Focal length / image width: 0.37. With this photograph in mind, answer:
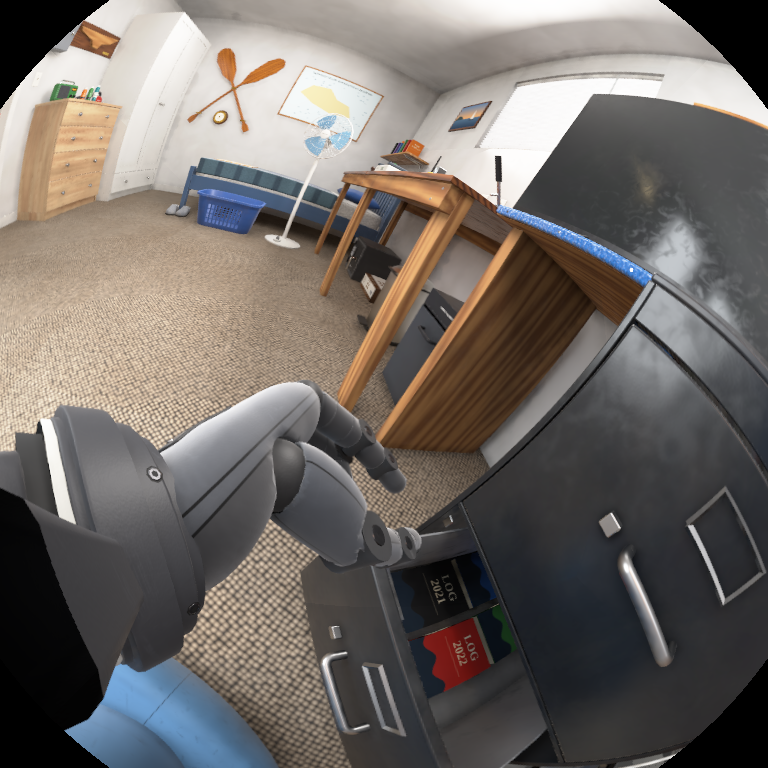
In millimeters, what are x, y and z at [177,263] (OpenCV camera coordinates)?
(-1092, -637, 1132)

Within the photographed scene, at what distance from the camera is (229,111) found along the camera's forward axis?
1.823 meters

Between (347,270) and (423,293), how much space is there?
3.693 ft

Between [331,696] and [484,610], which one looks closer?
[331,696]

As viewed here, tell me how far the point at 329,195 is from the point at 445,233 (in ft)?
7.162

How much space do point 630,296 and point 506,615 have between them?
495 mm

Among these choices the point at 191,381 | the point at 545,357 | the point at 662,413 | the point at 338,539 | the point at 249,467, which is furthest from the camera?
the point at 545,357

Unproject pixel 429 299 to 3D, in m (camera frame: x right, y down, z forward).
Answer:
(0.170, -0.316, 1.024)

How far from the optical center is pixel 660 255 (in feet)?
1.037

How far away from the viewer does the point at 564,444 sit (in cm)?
25.0

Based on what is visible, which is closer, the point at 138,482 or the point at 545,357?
the point at 138,482

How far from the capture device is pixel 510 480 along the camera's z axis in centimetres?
30.0

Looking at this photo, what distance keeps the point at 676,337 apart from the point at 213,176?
298.8cm

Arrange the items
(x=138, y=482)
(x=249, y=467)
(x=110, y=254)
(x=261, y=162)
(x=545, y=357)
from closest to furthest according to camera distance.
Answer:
(x=138, y=482), (x=249, y=467), (x=545, y=357), (x=110, y=254), (x=261, y=162)

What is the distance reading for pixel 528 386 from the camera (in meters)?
0.883

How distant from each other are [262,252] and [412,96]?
114.00 inches

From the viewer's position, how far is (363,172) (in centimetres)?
124.8

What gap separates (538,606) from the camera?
212 mm

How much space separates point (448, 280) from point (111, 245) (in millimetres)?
2035

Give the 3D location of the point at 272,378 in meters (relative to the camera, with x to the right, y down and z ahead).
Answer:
(-0.368, -0.018, 0.889)

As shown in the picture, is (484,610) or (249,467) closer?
(249,467)

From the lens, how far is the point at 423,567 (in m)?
0.544

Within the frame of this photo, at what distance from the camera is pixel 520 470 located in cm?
29.2
